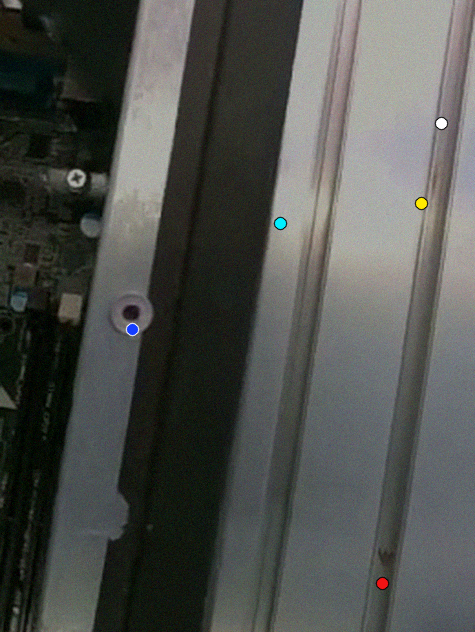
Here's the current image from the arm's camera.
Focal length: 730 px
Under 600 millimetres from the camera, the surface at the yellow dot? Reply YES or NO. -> YES
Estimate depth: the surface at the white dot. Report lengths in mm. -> 259 millimetres
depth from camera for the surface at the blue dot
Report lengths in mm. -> 82 millimetres
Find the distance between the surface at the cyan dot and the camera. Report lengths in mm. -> 254 millimetres
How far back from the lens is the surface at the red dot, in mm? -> 250 millimetres
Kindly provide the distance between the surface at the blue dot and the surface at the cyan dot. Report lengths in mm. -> 177 millimetres
